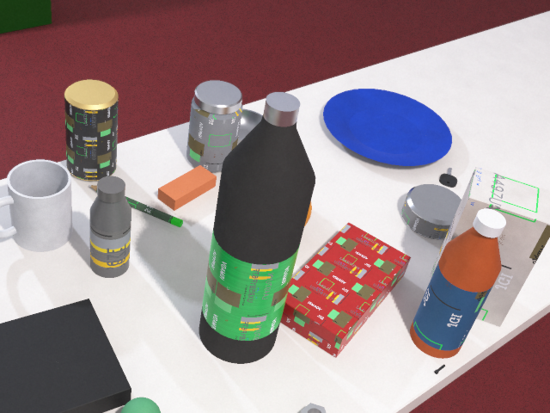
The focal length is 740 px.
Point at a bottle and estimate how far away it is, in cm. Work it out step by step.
Position in the image: (459, 287)
Opposite edges: (435, 269), (487, 295)
Span in the image = √((487 − 435)² + (295 − 269)²) = 58 px
Physical span ≈ 6.1 cm
Depth = focal length × physical span ÷ span in the image = 740 × 6.1 ÷ 58 = 77.8 cm
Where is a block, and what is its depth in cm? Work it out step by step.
Position in the image: (186, 188)
Opposite edges: (180, 176), (193, 199)
Span in the image = √((193 − 180)² + (199 − 176)²) = 26 px
Physical span ≈ 3.7 cm
Depth = focal length × physical span ÷ span in the image = 740 × 3.7 ÷ 26 = 105.3 cm
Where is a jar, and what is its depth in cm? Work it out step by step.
Position in the image: (213, 124)
Opposite edges: (208, 169), (220, 81)
Span in the image = √((220 − 208)² + (169 − 81)²) = 89 px
Physical span ≈ 12.3 cm
Depth = focal length × physical span ÷ span in the image = 740 × 12.3 ÷ 89 = 102.3 cm
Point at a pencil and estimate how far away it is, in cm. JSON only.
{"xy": [151, 211], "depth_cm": 95.0}
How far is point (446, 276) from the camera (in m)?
0.786
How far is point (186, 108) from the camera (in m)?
2.210
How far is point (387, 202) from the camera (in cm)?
105.5
